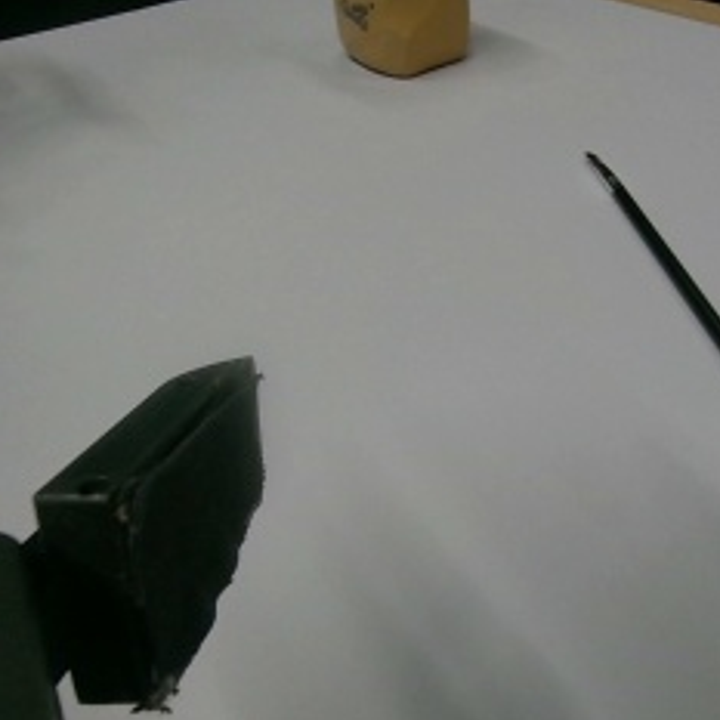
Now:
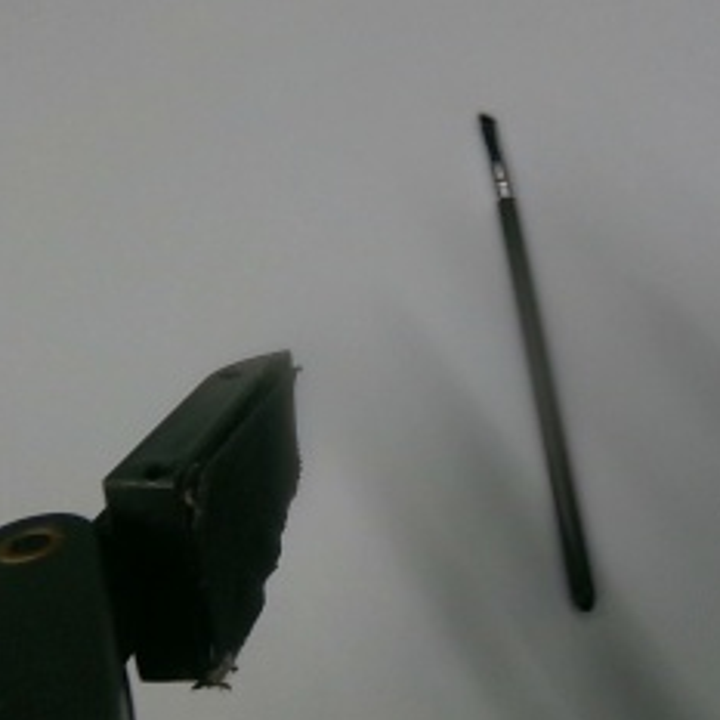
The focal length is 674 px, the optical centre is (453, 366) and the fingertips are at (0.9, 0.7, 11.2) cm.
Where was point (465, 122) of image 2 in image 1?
[572, 156]
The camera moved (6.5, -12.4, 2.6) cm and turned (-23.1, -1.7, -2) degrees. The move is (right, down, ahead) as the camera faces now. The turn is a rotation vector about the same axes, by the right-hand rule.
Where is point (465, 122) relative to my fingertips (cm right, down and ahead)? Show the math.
Same point in image 1: (572, 156)
Lens distortion: small
With the camera's turn undone = (572, 156) rotated by (23.1, 1.7, 2) degrees = (641, -204)
Shift in y = -204 - 122 = -326 px
Pixels from centre = -204 - 366 = -570 px
Depth = (focal length · move down - pixels from centre · move ahead) / shift = (674 · (-12.4) - (-570) · 2.6) / (-326) = (-8357.6 - (-1482)) / (-326) = -6875.6 / (-326) = 21.1 cm
Right of the camera = (x - centre x) · depth / focal length = (465 - 453) · 21.1 / 674 = 0.4 cm
Down from the camera = (y - centre y) · depth / focal length = (122 - 366) · 21.1 / 674 = -7.6 cm
Offset = (right, down, depth) - fingertips = (0.4, -7.6, 21.1) - (0.9, 0.7, 11.2) = (-0.5, -8.3, 9.9) cm
Between the fingers? no
